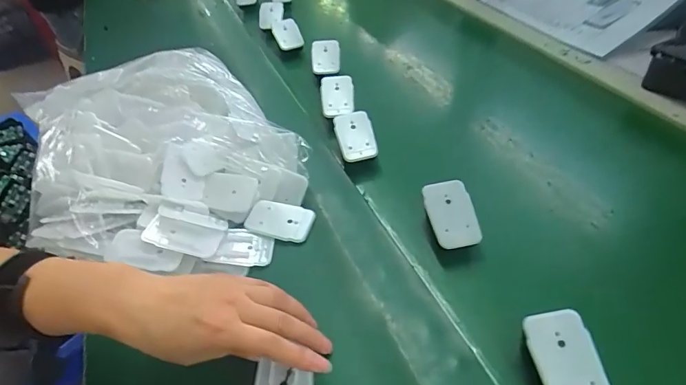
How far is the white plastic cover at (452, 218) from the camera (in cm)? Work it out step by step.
Endpoints: (440, 182), (461, 247)
Real size ≈ 6.8 cm
Size in the image = √((461 - 440)² + (247 - 182)²) = 68 px
Focal length ≈ 420 px
Distance = focal length · real size / size in the image = 420 · 6.8 / 68 = 42.0 cm
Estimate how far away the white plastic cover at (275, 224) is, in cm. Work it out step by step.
Endpoints: (249, 212), (311, 227)
Real size ≈ 6.9 cm
Size in the image = √((311 - 249)² + (227 - 212)²) = 64 px
Distance = focal length · real size / size in the image = 420 · 6.9 / 64 = 45.3 cm
